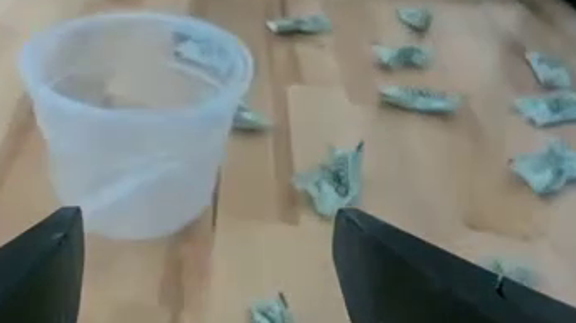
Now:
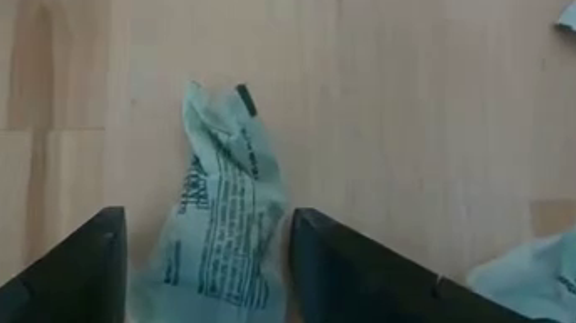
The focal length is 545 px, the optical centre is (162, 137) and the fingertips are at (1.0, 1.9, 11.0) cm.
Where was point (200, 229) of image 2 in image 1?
out of view
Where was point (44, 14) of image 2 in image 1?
[178, 262]
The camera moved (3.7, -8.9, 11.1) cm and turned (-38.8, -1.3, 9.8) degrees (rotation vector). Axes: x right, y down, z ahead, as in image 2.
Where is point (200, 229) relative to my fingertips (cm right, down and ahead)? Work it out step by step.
Match in image 1: out of view, so can't triangulate
Estimated depth ≈ 10.9 cm
Right of the camera = (x - centre x) · depth / focal length = (200 - 162) · 10.9 / 545 = 0.8 cm
Down from the camera = (y - centre y) · depth / focal length = (229 - 137) · 10.9 / 545 = 1.8 cm
From the fingertips = (right, down, depth) - fingertips = (0.8, 1.8, 10.9) - (1.0, 1.9, 11.0) = (-0.2, -0.1, -0.1) cm
Is that point where the fingertips would close? yes
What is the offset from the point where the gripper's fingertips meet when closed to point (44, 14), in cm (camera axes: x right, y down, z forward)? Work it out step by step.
Match in image 1: (178, 262)
Lens distortion: small
With the camera's turn undone = (178, 262) rotated by (38.8, 1.3, -9.8) degrees = (181, -132)
Parallax in y = -132 - 14 = -146 px
Pixels from centre = -132 - 137 = -269 px
Depth = (focal length · move down - pixels from centre · move ahead) / parallax = (545 · (-8.9) - (-269) · 11.1) / (-146) = (-4850.5 - (-2985.9)) / (-146) = -1864.6 / (-146) = 12.8 cm
Right of the camera = (x - centre x) · depth / focal length = (44 - 162) · 12.8 / 545 = -2.8 cm
Down from the camera = (y - centre y) · depth / focal length = (14 - 137) · 12.8 / 545 = -2.9 cm
From the fingertips = (right, down, depth) - fingertips = (-2.8, -2.9, 12.8) - (1.0, 1.9, 11.0) = (-3.8, -4.8, 1.8) cm
Is that point where the fingertips would close? no
